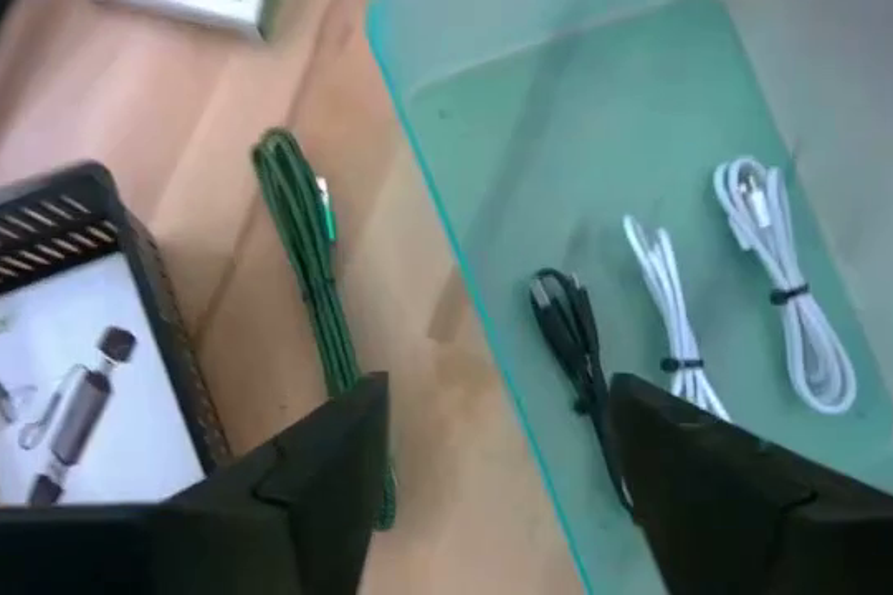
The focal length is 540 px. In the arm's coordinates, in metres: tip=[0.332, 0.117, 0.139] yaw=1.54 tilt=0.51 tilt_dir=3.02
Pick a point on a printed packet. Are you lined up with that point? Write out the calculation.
Printed packet: pixel (35, 371)
Spot straight below the gripper: (463, 391)
Error right in the image ≈ -0.170 m
Error up in the image ≈ 0.008 m
Image right, in the arm's axes = (cos(yaw), sin(yaw)) = (cos(1.54), sin(1.54)) = (0.031, 1.000)
Image up, in the arm's axes = (-sin(yaw), cos(yaw)) = (-1.000, 0.031)
Move = error right * image right + error up * image up = -0.170 * (0.031, 1.000) + 0.008 * (-1.000, 0.031) = (-0.013, -0.170) m
Goal = tip + move = (0.332, 0.117) + (-0.013, -0.170) = (0.319, -0.053) m
Distance to move = sqrt((-0.013)^2 + (-0.170)^2) = 0.170 m
Lined up (within 0.02 m)? 0.170 >= 0.02, so no
